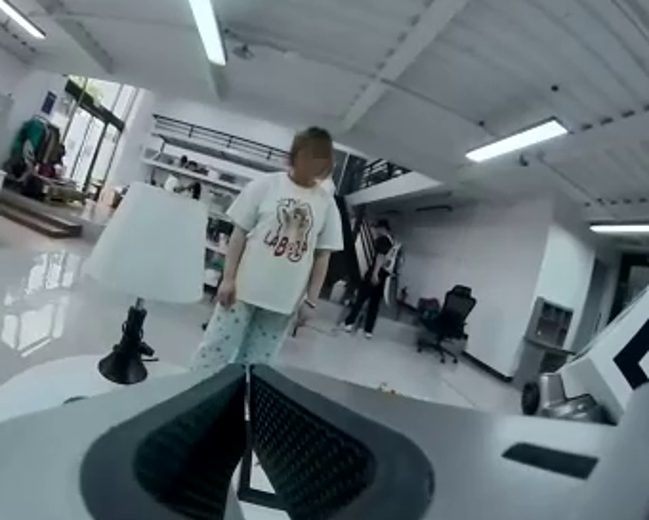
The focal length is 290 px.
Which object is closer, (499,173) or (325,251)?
(325,251)

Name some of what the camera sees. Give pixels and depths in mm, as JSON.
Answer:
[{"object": "person", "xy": [275, 241], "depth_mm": 1228}]

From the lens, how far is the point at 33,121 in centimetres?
268.3

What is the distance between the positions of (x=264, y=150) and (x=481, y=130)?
2930 mm

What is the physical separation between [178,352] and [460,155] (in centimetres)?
425.2

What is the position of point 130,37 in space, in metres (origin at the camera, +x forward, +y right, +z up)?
(2.371, -2.228, 2.752)

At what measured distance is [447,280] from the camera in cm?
528.2

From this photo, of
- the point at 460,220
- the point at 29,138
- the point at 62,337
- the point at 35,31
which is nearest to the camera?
the point at 62,337

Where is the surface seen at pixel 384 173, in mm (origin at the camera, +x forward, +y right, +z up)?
(5191, 1125, 1541)

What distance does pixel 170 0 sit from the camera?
181.3 centimetres

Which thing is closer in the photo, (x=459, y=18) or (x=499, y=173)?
(x=459, y=18)

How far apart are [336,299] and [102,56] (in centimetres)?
511.8

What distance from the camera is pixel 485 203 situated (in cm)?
493.8

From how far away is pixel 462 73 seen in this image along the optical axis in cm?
232.5

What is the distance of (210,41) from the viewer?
199.1 cm

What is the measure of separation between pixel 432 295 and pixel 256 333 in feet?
15.53

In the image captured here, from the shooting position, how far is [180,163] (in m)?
3.45

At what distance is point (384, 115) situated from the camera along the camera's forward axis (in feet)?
11.46
